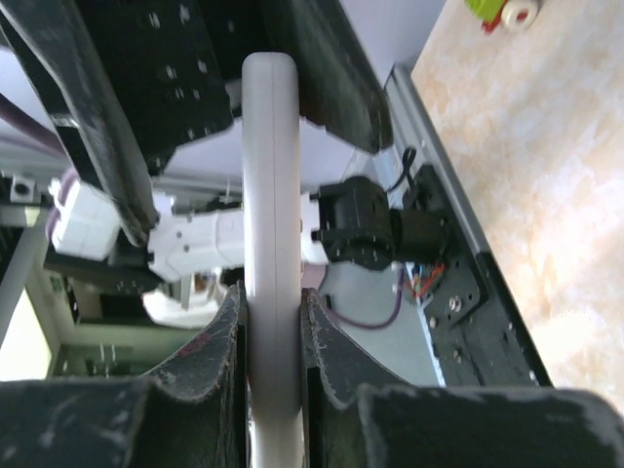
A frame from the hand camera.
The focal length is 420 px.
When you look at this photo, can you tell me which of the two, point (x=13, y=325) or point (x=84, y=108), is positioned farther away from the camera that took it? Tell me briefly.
Point (x=13, y=325), it's more distant.
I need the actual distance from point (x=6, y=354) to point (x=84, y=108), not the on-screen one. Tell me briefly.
Roughly 4.552 metres in a straight line.
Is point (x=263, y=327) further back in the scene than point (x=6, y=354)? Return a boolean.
false
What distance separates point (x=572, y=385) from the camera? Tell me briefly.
About 0.319 metres.
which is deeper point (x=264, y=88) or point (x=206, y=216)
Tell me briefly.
The farther one is point (x=206, y=216).
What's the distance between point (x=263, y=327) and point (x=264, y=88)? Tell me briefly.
0.064 metres
